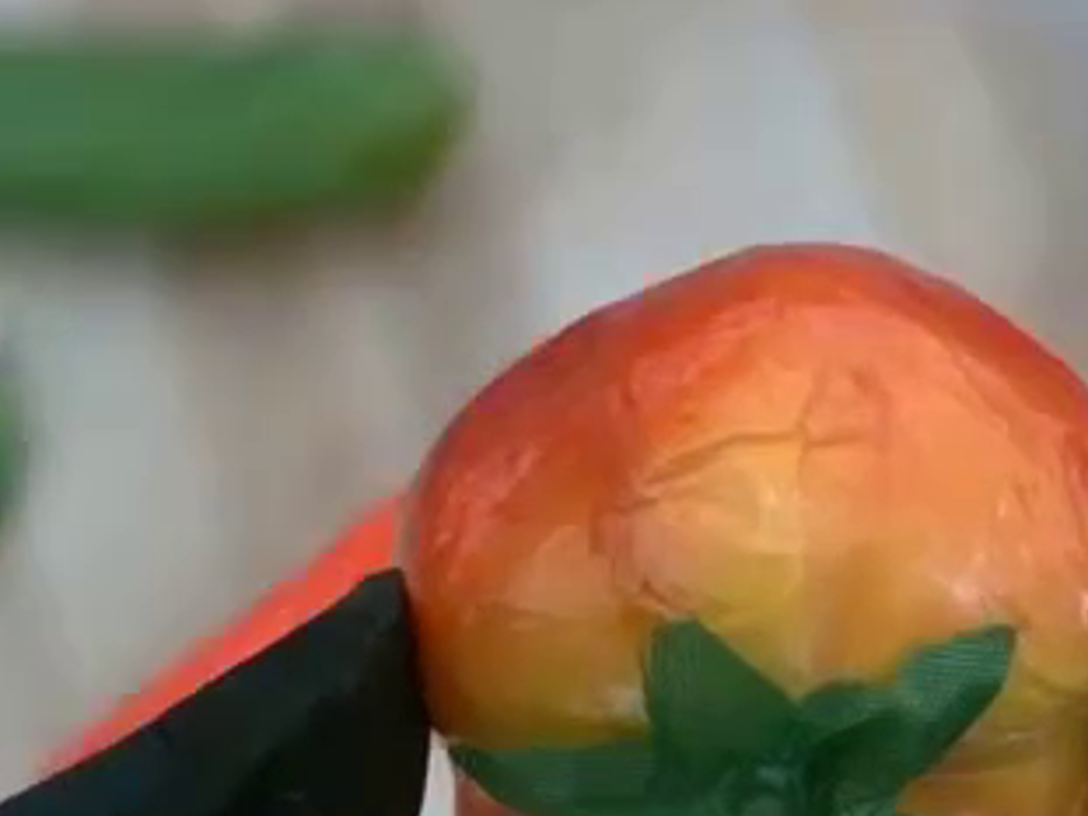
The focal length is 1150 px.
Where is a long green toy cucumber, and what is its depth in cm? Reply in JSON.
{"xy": [50, 127], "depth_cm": 23.0}
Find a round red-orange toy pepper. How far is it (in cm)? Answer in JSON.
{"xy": [771, 621], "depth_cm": 8.6}
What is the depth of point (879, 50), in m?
0.307
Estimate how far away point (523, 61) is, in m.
0.288
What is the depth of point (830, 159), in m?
0.298
